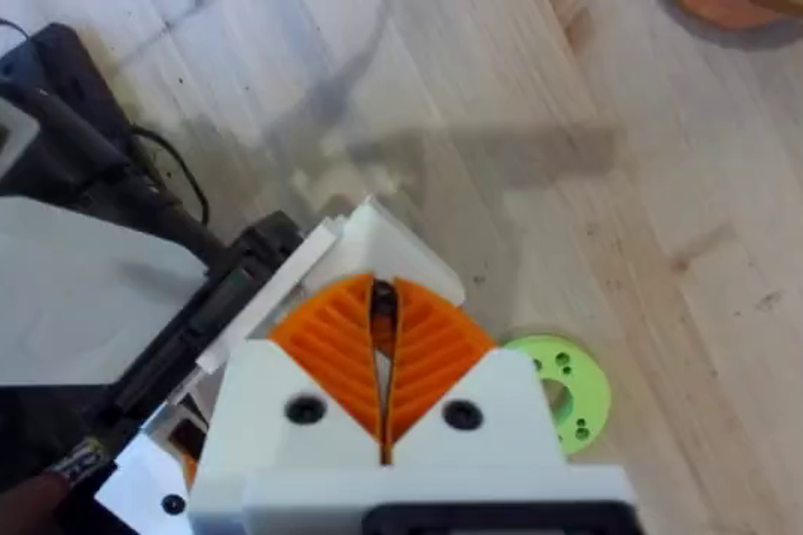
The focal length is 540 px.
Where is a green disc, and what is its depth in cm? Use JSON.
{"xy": [567, 366], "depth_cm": 37.4}
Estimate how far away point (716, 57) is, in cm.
33.9
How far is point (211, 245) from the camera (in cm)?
22.2
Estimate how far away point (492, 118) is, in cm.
36.1
